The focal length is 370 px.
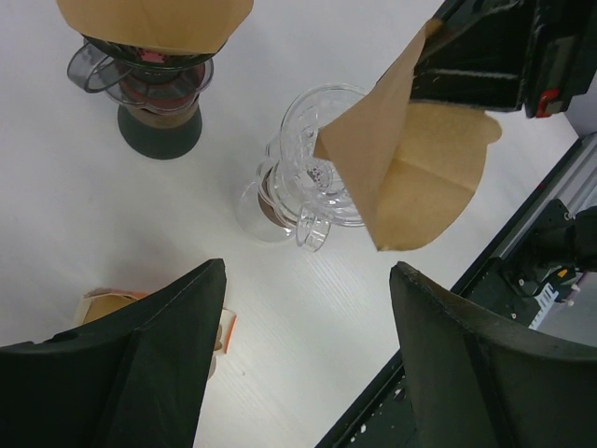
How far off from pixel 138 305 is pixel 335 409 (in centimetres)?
41.7

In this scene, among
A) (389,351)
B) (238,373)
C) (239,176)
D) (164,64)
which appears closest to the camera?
(164,64)

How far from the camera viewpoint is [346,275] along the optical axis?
1.575 feet

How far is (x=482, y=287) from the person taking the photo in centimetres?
55.4

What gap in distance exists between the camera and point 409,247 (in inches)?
7.51

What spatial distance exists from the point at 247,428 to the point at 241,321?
120 mm

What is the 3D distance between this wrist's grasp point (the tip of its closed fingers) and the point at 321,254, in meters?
0.324

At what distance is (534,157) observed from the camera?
642 millimetres

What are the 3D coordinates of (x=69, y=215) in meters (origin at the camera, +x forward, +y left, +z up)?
(0.377, 0.244, 0.010)

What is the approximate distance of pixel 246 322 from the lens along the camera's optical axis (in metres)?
0.426

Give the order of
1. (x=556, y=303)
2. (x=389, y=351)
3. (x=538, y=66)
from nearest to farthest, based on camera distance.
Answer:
(x=538, y=66)
(x=389, y=351)
(x=556, y=303)

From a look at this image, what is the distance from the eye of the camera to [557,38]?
0.514ft

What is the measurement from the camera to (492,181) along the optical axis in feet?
1.963

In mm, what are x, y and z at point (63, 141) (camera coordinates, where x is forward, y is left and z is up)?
(385, 255, 89)

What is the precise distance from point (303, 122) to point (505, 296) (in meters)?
0.477

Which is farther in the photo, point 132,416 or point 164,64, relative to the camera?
point 164,64

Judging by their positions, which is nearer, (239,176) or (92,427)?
(92,427)

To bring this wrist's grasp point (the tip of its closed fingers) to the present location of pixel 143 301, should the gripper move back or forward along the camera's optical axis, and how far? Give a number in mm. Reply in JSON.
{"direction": "back", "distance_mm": 50}

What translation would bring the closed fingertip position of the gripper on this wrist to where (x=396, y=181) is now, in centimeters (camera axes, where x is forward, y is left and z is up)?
(5.8, -5.2, 4.4)

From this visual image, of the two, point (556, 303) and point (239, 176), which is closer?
point (239, 176)

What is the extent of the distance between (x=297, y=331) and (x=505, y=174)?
0.442 m

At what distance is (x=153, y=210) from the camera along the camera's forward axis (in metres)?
0.407

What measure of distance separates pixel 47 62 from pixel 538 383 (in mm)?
500

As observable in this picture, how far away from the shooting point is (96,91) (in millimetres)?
240

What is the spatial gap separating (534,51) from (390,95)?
6.9 cm

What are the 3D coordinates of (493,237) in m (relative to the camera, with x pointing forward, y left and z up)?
(0.582, -0.307, -0.021)

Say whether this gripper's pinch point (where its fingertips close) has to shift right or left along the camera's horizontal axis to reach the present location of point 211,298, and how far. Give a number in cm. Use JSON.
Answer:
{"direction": "left", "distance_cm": 3.4}
